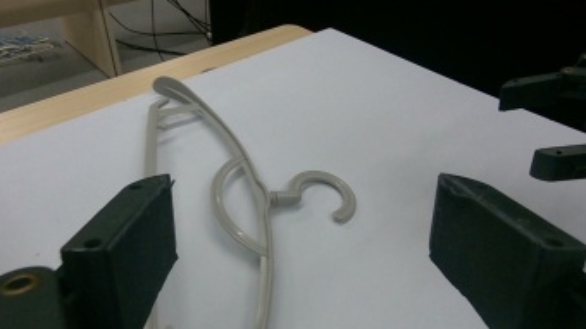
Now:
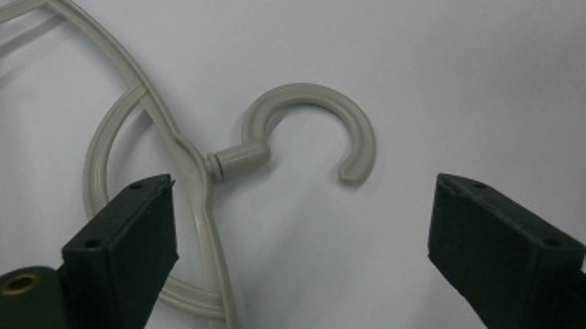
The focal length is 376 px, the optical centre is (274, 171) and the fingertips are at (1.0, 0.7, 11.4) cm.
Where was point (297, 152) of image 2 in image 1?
[314, 203]
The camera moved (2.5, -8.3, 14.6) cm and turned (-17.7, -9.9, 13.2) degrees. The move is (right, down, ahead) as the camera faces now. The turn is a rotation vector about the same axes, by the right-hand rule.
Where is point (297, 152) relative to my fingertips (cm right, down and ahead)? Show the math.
In image 1: (314, 203)
Lens distortion: small
With the camera's turn undone = (314, 203) rotated by (17.7, 9.9, -13.2) degrees = (376, 66)
Disparity in y = 66 - 152 = -86 px
Pixels from centre = 66 - 171 = -105 px
Depth = (focal length * move down - pixels from centre * move ahead) / disparity = (376 * (-8.3) - (-105) * 14.6) / (-86) = (-3120.8 - (-1533)) / (-86) = -1587.8 / (-86) = 18.5 cm
Right of the camera = (x - centre x) * depth / focal length = (297 - 274) * 18.5 / 376 = 1.1 cm
Down from the camera = (y - centre y) * depth / focal length = (152 - 171) * 18.5 / 376 = -0.9 cm
From the fingertips = (right, down, depth) - fingertips = (1.1, -0.9, 18.5) - (1.0, 0.7, 11.4) = (0.1, -1.6, 7.1) cm
Between the fingers? no
